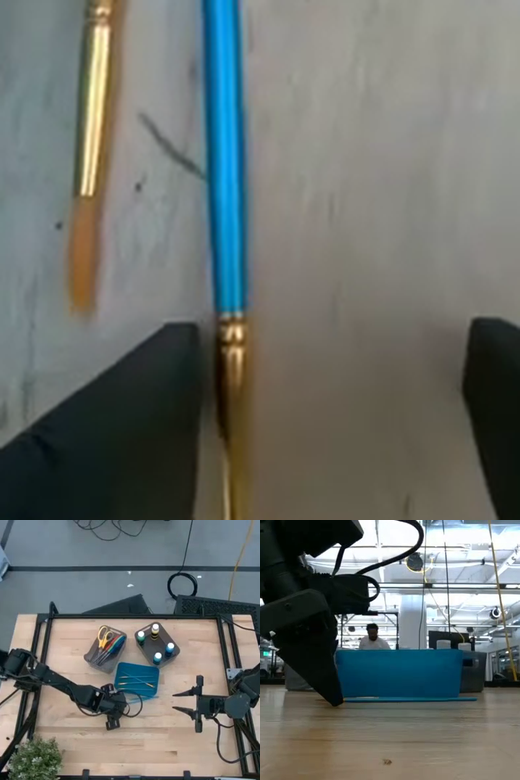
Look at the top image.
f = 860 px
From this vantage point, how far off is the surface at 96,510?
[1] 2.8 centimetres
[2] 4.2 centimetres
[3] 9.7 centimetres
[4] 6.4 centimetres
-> [4]
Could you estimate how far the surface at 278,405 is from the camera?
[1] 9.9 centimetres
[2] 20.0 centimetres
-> [1]
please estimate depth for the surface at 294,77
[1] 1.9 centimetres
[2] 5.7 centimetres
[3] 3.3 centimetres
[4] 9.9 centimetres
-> [4]
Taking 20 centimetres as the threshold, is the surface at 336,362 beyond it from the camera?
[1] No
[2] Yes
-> [1]
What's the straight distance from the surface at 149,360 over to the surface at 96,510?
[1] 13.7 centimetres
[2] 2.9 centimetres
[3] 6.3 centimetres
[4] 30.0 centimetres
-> [2]
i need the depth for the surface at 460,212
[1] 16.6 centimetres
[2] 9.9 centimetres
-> [2]
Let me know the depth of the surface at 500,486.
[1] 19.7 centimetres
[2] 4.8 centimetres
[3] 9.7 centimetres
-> [3]
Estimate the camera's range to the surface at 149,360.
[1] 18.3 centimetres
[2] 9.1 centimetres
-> [2]
